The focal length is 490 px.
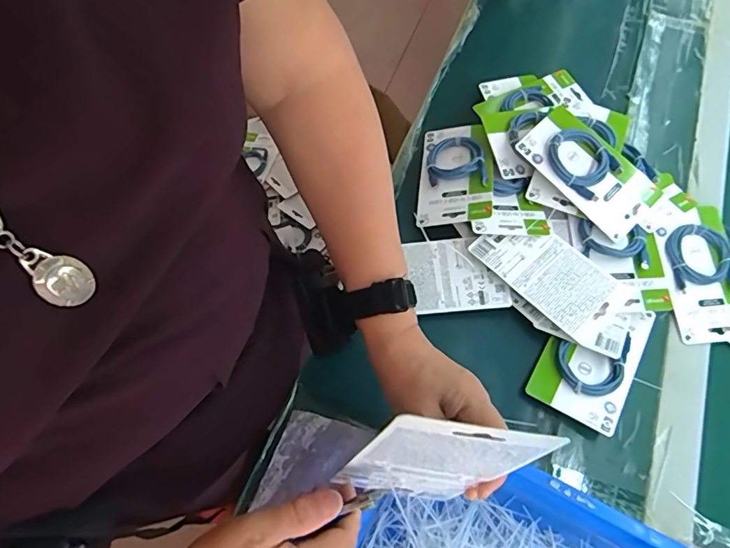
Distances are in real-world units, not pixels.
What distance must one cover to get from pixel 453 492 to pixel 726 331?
0.433m

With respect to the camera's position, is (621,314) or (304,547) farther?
(621,314)

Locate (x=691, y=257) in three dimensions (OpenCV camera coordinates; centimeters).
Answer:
(41.2, -2.1, 60.0)

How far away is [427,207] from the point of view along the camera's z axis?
646mm

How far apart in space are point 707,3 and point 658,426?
0.763m

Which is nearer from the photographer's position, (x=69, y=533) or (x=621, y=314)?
(x=69, y=533)

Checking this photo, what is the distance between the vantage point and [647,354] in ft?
1.874

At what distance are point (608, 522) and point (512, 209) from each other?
370 mm

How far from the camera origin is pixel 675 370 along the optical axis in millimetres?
567

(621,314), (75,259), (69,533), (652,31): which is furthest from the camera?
(652,31)

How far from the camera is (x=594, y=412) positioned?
52.6 centimetres

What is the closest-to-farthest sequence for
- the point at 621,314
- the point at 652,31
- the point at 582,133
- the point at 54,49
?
the point at 54,49 < the point at 621,314 < the point at 582,133 < the point at 652,31

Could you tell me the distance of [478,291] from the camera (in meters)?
0.596

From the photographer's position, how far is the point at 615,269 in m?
0.586

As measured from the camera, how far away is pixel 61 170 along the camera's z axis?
0.579 ft

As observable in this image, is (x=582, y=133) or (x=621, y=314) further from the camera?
(x=582, y=133)

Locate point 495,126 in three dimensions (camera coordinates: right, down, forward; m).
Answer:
(0.182, -0.203, 0.669)

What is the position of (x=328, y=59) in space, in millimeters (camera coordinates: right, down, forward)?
(-24, -145, 333)

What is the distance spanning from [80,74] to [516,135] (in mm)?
589

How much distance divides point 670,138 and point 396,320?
61.2 centimetres

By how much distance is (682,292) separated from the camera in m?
0.583

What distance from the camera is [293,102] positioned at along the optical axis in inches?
13.33

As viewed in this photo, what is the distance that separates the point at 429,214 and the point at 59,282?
49.9 centimetres
